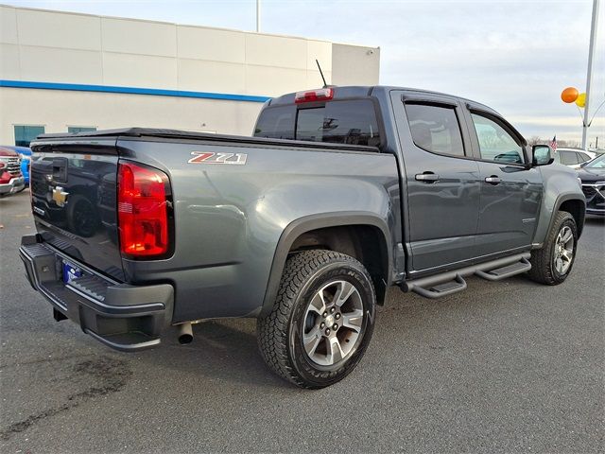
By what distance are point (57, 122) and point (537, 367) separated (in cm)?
2198

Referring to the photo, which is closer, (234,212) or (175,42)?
(234,212)

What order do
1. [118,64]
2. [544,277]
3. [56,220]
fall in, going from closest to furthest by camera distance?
[56,220] → [544,277] → [118,64]

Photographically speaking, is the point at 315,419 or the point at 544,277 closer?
the point at 315,419

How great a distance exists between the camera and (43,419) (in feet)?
8.50

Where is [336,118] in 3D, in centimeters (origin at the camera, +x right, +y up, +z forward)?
(28, 90, 384)

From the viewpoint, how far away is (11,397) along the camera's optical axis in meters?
2.79

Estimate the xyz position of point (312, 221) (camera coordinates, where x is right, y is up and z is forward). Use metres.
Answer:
(0.06, 0.03, 2.78)

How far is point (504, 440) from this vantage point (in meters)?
2.48

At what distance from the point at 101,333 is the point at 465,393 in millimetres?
2186

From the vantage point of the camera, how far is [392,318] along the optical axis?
4.21m

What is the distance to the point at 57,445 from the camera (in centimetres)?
237

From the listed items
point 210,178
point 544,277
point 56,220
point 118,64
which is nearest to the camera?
point 210,178

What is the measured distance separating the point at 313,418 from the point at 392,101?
230 cm

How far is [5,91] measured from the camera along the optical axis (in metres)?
19.8

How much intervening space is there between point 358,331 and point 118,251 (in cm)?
162

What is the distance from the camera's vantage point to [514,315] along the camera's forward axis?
171 inches

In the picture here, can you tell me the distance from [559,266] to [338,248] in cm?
334

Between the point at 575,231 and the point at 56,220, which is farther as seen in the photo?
the point at 575,231

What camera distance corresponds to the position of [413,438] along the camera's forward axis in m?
2.49

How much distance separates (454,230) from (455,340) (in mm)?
893

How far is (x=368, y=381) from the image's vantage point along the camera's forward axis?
309cm

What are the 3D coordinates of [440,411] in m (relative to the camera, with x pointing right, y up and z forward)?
(0.81, -1.09, 2.73)
